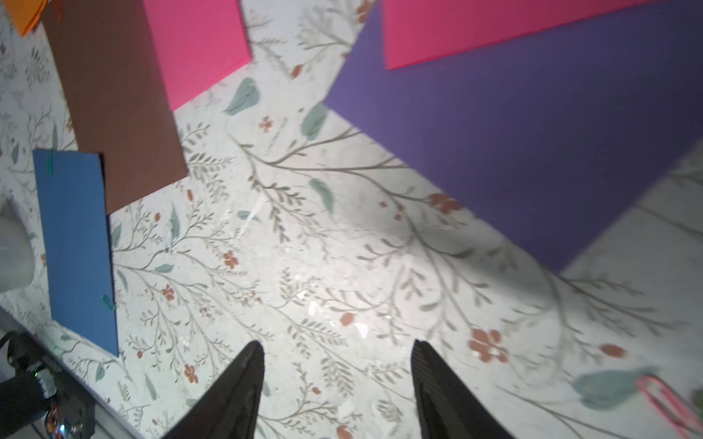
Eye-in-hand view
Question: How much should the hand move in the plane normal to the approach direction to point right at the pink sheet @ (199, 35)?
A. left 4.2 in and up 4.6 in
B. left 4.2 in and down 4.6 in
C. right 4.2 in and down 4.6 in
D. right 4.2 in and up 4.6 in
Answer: A

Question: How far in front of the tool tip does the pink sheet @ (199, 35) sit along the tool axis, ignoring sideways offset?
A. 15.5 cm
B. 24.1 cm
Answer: A

